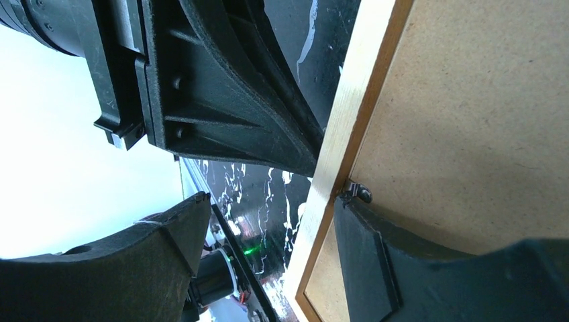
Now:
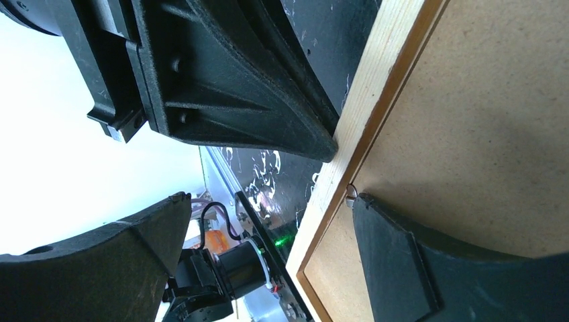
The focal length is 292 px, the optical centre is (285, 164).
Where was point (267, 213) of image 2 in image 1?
[238, 223]
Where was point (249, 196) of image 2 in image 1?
[222, 207]
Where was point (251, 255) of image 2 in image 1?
[220, 263]
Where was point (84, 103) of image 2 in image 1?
[73, 118]
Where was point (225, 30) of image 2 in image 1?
moved
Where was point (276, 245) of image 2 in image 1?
[245, 253]
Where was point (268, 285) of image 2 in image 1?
[236, 293]
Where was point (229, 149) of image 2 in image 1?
[206, 164]
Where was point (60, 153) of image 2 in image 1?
[43, 165]
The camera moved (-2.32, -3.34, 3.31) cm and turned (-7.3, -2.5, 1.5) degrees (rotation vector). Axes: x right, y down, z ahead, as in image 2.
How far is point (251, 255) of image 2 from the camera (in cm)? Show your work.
In image 1: (220, 263)
Lens distortion: small
Without the rotation = (220, 263) rotated by (7.3, 2.5, -1.5) degrees = (237, 224)
Disparity in y = 224 - 255 = -31 px
Pixels from centre = 224 - 164 = 60 px
Depth = (focal length × move down - pixels from centre × move ahead) / disparity = (292 × (-3.34) - 60 × 3.31) / (-31) = (-975.28 - 198.6) / (-31) = -1173.88 / (-31) = 37.9 cm
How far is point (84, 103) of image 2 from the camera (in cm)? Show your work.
In image 1: (73, 118)
Lens distortion: small
Without the rotation = (73, 118) rotated by (7.3, 2.5, -1.5) degrees = (85, 86)
Disparity in y = 86 - 103 = -17 px
Pixels from centre = 86 - 164 = -78 px
Depth = (focal length × move down - pixels from centre × move ahead) / disparity = (292 × (-3.34) - (-78) × 3.31) / (-17) = (-975.28 - (-258.18)) / (-17) = -717.1 / (-17) = 42.2 cm
